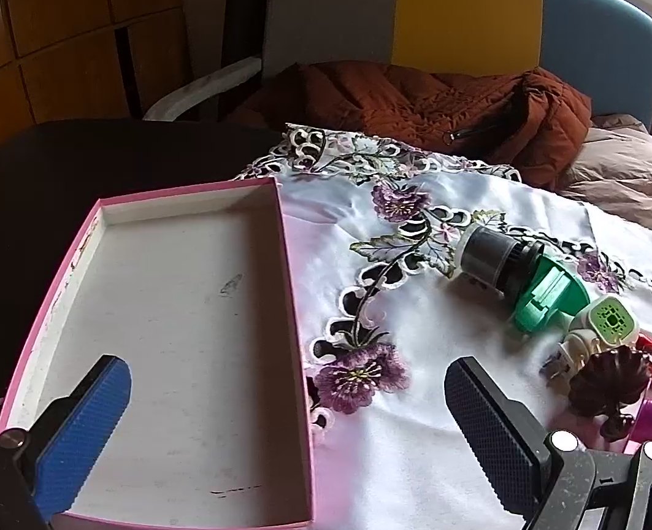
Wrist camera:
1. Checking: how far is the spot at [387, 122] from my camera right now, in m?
~0.643 meters
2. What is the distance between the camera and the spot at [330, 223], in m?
~0.348 meters
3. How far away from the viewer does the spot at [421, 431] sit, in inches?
~8.1 inches
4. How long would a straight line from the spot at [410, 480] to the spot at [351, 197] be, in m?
~0.280 meters
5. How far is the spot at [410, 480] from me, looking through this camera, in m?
~0.184 meters
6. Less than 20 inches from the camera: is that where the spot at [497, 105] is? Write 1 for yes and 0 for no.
0
